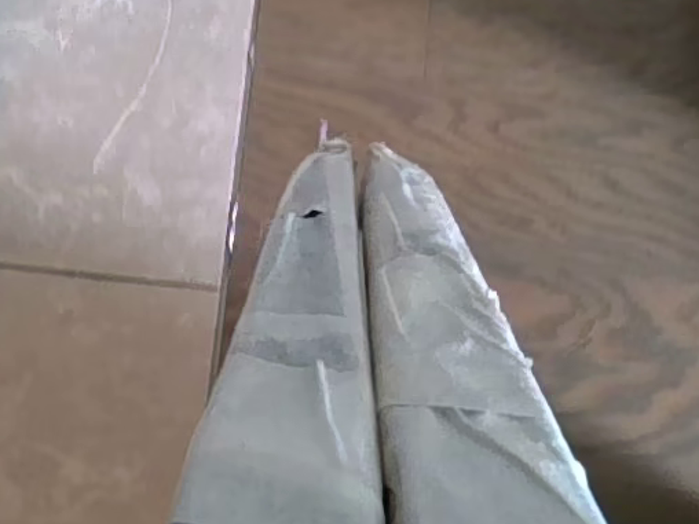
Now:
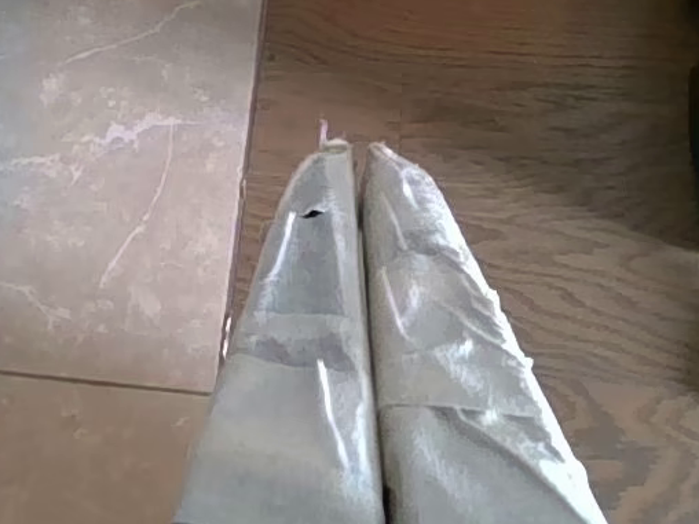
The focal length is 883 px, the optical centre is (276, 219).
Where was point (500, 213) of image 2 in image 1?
[539, 88]
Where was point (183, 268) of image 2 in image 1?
[185, 150]
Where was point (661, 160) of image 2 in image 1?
out of view
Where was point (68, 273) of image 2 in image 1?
[58, 155]
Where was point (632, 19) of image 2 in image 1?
out of view
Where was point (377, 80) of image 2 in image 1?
out of view
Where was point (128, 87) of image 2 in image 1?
out of view
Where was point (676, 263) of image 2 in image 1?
out of view
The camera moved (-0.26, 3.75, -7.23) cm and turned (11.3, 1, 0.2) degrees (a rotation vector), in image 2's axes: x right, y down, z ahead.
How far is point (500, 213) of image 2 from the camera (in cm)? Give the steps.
In image 1: (539, 88)
Lens distortion: small
Without the rotation = (539, 88) rotated by (-11.3, -1, -0.2) degrees = (520, 262)
Parallax in y = 262 - 213 = 49 px
Pixels from centre = 262 - 219 = 43 px
Depth = (focal length * move down - pixels from centre * move ahead) / parallax = (883 * 3.75 - 43 * (-7.23)) / 49 = (3311.25 - (-310.89)) / 49 = 3622.14 / 49 = 73.9 cm
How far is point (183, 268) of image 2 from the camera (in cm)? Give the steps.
In image 1: (185, 150)
Lens distortion: small
Without the rotation = (185, 150) rotated by (-11.3, -1, -0.2) degrees = (169, 325)
Parallax in y = 325 - 268 = 57 px
Pixels from centre = 325 - 219 = 106 px
Depth = (focal length * move down - pixels from centre * move ahead) / parallax = (883 * 3.75 - 106 * (-7.23)) / 57 = (3311.25 - (-766.38)) / 57 = 4077.63 / 57 = 71.5 cm
